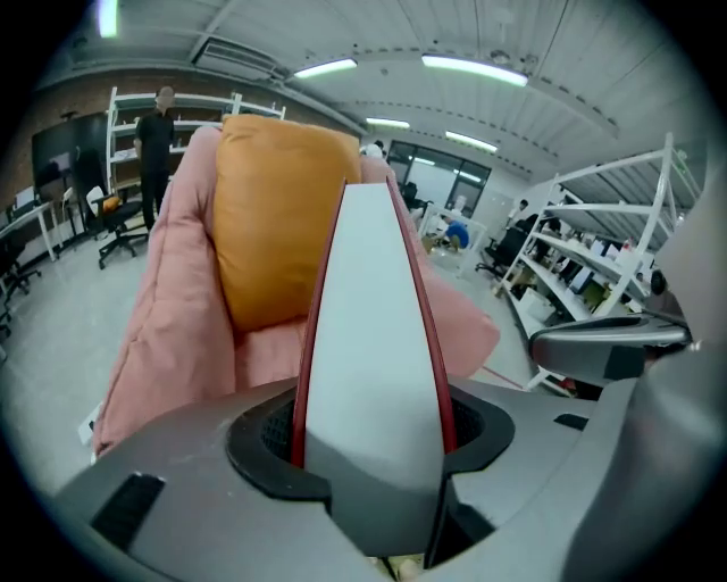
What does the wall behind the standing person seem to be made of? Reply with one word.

Brick

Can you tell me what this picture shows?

A gripper holds a white, red-edged object in front of a pink armchair with an orange cushion, in a workshop-like room with shelves, office chairs and a person standing in the background.

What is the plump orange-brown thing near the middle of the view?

It looks like a cushion resting on a pink padded seat.

In terms of distance to the camera, which is greater: point (466, 168) or the book near (369, 341)?

point (466, 168)

